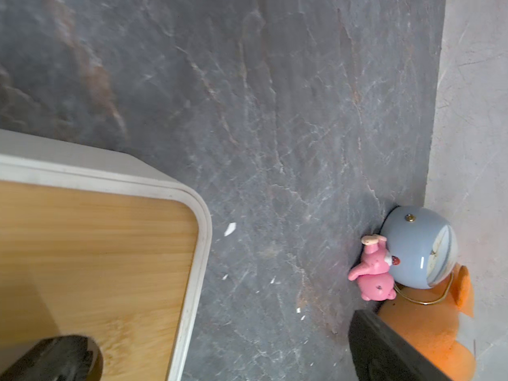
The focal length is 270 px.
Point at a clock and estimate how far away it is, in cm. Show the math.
Position in the image: (420, 234)
Opposite edges: (390, 253), (456, 237)
Apparent span = sqrt((456 - 390)^2 + (253 - 237)^2) = 68 px
Real span: about 8.1 cm
Depth = focal length * real span / apparent span = 270 * 8.1 / 68 = 32.2 cm
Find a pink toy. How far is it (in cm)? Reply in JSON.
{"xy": [371, 274], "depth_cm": 29.4}
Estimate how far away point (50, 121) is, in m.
0.114
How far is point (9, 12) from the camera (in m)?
0.100
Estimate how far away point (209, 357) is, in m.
0.200
